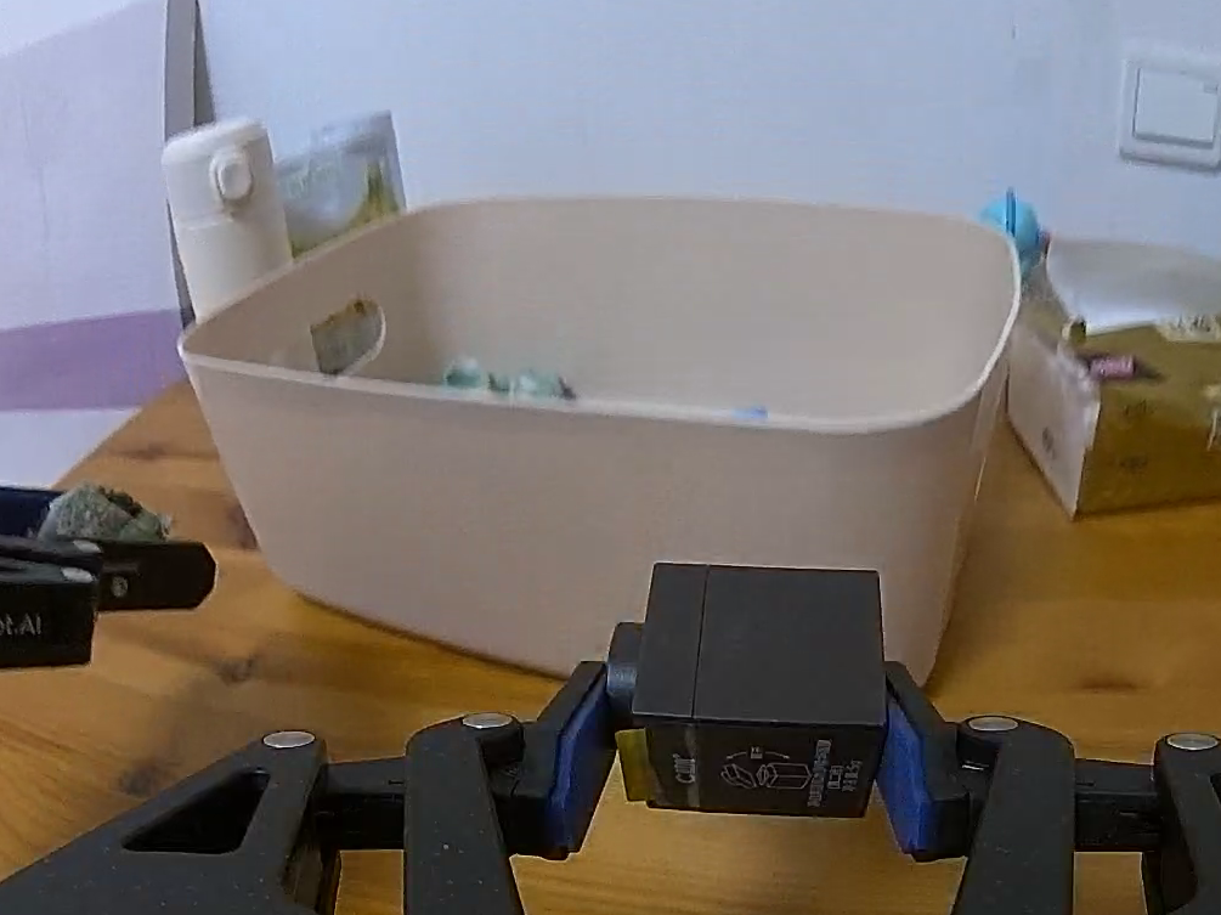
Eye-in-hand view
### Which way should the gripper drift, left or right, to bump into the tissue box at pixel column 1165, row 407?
right

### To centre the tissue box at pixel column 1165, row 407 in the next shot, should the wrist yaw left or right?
right

